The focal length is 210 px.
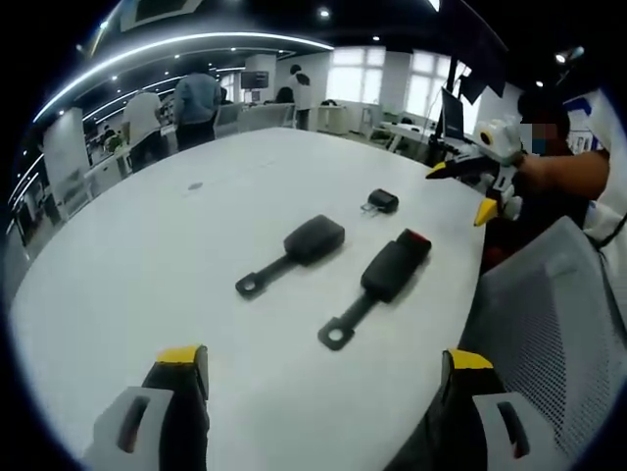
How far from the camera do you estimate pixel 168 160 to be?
2.015 ft

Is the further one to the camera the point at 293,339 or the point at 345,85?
the point at 345,85

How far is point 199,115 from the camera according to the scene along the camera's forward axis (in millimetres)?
1218

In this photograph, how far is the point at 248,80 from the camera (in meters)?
2.35

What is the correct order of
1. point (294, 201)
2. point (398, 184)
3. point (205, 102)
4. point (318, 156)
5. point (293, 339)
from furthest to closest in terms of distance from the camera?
point (205, 102) > point (318, 156) > point (398, 184) > point (294, 201) > point (293, 339)

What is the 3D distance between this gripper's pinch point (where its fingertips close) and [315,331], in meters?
0.09

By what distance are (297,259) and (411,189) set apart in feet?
1.25

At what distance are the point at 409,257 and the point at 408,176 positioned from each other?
1.358 ft

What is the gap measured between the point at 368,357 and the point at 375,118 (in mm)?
4554

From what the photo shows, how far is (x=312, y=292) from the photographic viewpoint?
23.5 cm

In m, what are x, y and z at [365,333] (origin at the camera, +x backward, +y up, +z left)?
(-0.201, -0.086, -0.047)

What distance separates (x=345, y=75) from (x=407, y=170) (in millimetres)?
4897

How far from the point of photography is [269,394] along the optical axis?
146 mm

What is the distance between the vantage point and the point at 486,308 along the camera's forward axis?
0.23 m

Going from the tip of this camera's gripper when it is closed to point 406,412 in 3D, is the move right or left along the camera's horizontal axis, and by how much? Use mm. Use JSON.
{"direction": "right", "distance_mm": 75}

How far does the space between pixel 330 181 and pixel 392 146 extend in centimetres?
188.5

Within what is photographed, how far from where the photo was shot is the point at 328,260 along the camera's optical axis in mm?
274

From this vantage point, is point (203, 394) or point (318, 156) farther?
point (318, 156)

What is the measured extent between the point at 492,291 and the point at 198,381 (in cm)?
35.4

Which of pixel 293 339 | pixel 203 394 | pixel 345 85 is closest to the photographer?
pixel 203 394

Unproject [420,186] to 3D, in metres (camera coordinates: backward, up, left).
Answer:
(-0.505, 0.173, -0.273)

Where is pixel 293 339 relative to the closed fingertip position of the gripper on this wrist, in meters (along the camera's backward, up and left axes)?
(-0.075, -0.029, 0.031)

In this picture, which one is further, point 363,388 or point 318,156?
point 318,156

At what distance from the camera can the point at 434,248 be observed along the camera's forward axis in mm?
310

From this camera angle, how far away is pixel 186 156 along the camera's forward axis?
0.63 meters

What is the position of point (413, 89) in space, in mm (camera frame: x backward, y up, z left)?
(-3085, 3381, -1957)

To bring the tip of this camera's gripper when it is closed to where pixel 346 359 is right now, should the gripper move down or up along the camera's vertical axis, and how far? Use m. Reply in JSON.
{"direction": "down", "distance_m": 0.046}
